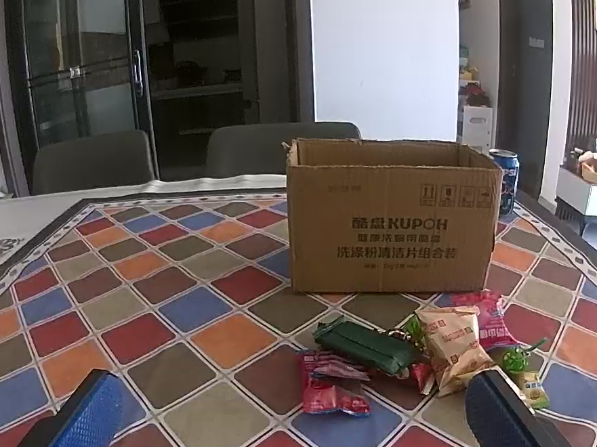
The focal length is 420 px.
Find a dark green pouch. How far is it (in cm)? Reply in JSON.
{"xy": [391, 355], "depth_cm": 33.4}
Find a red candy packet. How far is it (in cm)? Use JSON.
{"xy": [492, 312], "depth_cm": 37.8}
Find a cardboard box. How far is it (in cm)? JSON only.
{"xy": [379, 217], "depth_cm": 42.6}
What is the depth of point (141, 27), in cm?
152.4
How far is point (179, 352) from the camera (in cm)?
39.4
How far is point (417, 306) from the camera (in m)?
0.447
